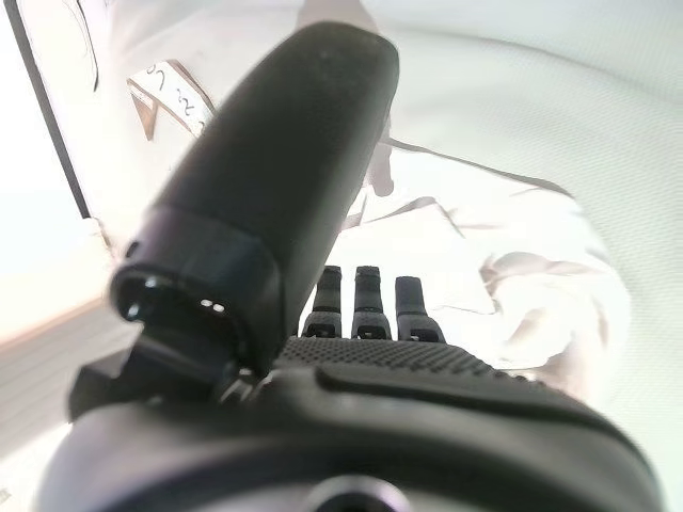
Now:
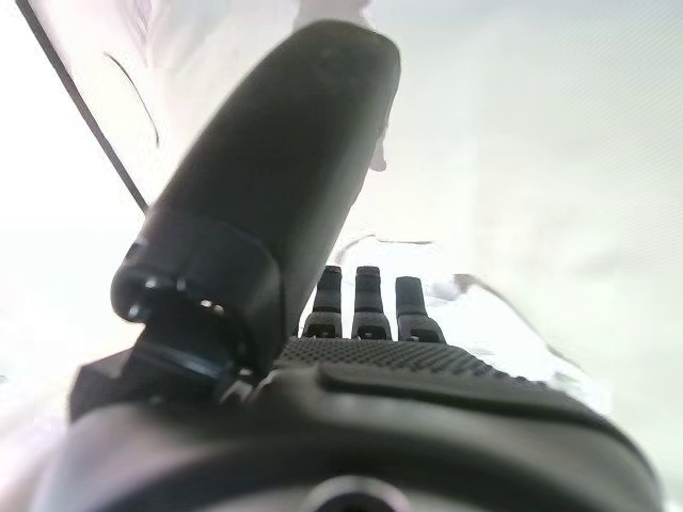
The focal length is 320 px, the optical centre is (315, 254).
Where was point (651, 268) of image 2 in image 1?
[486, 346]
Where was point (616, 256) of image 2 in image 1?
[465, 331]
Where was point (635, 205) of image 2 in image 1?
[484, 298]
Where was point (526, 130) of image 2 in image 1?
[426, 220]
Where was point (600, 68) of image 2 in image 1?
[484, 193]
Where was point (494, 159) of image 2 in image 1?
[400, 233]
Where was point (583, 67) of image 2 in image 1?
[473, 188]
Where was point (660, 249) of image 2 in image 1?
[493, 334]
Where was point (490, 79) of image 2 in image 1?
[411, 172]
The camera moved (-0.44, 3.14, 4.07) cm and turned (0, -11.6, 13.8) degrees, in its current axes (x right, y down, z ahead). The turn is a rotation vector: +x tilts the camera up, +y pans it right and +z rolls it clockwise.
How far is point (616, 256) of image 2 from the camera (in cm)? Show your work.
Same point in image 1: (465, 331)
Lens distortion: small
Without the rotation = (465, 331) rotated by (0, 11.6, -13.8) degrees = (570, 290)
Parallax in x = 570 - 616 = -46 px
Pixels from centre = 570 - 315 = 255 px
Depth = (focal length * move right - pixels from centre * move ahead) / parallax = (320 * (-0.44) - 255 * 4.07) / (-46) = (-140.8 - 1037.85) / (-46) = -1178.65 / (-46) = 25.6 cm
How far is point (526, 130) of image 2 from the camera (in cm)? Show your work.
Same point in image 1: (426, 220)
Lens distortion: small
Without the rotation = (426, 220) rotated by (0, 11.6, -13.8) degrees = (492, 181)
Parallax in y = 181 - 130 = 51 px
Pixels from centre = 181 - 254 = -73 px
Depth = (focal length * move down - pixels from centre * move ahead) / parallax = (320 * 3.14 - (-73) * 4.07) / 51 = (1004.8 - (-297.11)) / 51 = 1301.91 / 51 = 25.5 cm
